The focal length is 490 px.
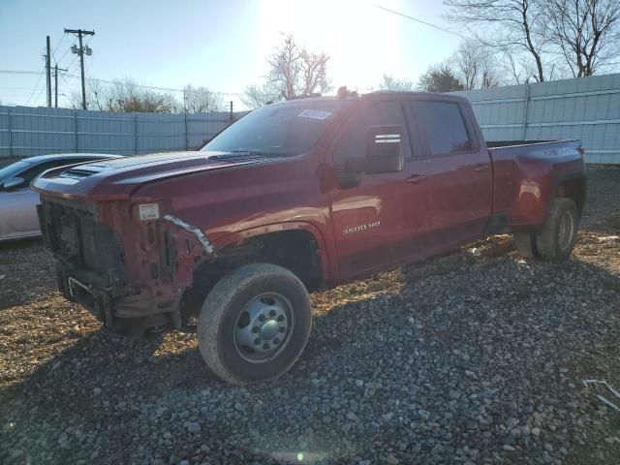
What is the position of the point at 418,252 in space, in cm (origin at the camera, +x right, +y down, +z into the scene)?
(99, 18, 442)

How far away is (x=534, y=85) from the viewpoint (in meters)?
16.4

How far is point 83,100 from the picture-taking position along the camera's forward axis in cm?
3831

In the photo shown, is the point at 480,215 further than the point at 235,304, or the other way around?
the point at 480,215

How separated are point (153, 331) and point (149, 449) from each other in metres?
0.74

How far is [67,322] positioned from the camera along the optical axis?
443cm

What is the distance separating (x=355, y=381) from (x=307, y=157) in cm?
159

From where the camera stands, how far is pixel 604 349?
3.64 metres

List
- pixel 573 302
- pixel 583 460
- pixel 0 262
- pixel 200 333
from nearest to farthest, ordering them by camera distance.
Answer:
1. pixel 583 460
2. pixel 200 333
3. pixel 573 302
4. pixel 0 262

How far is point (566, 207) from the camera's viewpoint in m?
5.90

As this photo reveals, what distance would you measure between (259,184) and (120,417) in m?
1.66

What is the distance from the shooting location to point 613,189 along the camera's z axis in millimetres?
12398

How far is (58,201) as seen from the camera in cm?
326

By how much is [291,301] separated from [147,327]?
3.10 ft

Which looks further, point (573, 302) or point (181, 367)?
point (573, 302)

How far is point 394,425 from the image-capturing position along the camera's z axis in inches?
108

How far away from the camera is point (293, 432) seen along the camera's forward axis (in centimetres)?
272

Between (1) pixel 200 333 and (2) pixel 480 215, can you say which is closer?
(1) pixel 200 333

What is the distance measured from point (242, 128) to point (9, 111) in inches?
861

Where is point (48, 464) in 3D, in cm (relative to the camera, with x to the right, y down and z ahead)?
(-134, 119, 249)

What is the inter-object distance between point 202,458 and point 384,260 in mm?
2194

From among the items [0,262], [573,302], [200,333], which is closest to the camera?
[200,333]

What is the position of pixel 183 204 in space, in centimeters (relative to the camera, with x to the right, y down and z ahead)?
(-75, -16, 288)
